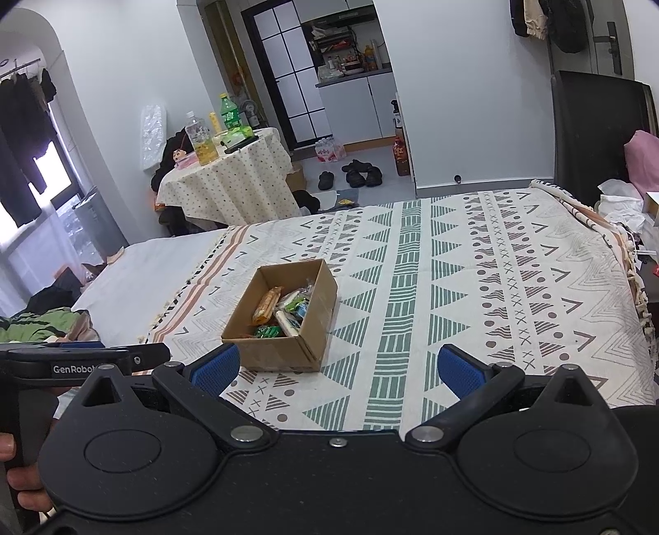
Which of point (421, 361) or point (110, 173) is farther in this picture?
point (110, 173)

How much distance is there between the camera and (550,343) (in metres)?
0.40

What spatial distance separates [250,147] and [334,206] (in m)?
0.99

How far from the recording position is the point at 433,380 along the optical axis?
0.43 metres

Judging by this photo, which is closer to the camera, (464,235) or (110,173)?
(464,235)

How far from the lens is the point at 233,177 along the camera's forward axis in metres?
1.11

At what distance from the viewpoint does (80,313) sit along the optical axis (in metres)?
0.66

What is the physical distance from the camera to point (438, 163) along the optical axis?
170.4 cm

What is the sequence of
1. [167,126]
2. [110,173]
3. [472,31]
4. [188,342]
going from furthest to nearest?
[167,126] > [110,173] > [472,31] > [188,342]

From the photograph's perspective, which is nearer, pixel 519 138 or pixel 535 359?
pixel 535 359

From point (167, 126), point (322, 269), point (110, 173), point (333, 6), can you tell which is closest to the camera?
point (322, 269)

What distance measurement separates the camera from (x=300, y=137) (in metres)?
3.49

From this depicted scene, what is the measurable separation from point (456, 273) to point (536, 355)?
25.1 centimetres

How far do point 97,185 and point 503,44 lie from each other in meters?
2.56

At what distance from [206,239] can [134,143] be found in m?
1.18

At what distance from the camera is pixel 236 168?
3.624ft

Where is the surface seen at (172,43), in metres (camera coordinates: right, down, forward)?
(-1.080, -1.491, 1.370)

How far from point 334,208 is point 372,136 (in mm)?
1266

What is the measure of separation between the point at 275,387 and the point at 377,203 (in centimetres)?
161.5

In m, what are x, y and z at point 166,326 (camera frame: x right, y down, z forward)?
(-0.467, 0.151, 0.734)

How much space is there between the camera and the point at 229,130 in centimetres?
118.5

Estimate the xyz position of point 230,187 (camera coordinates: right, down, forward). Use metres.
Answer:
(-0.424, -0.330, 1.127)

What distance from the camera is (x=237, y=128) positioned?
1.16 metres
